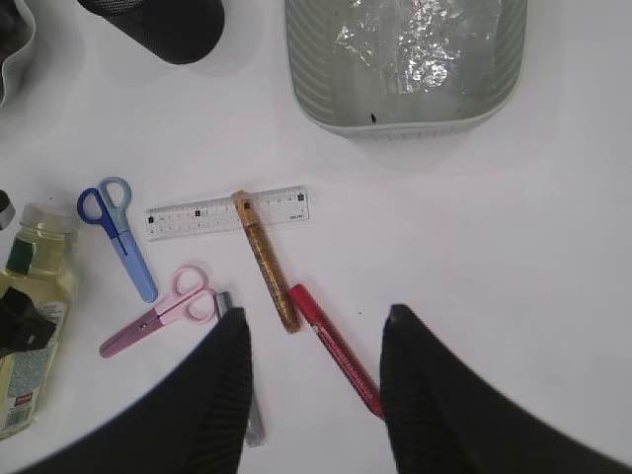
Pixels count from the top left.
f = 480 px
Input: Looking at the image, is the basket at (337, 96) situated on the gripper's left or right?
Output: right
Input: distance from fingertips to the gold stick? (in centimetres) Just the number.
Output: 29.4
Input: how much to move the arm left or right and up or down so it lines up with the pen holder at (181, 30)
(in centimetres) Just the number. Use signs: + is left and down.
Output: (10.1, -4.9)
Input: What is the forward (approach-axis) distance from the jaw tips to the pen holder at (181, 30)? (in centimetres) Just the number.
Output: 32.6
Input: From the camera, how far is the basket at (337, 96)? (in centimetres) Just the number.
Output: 40.7
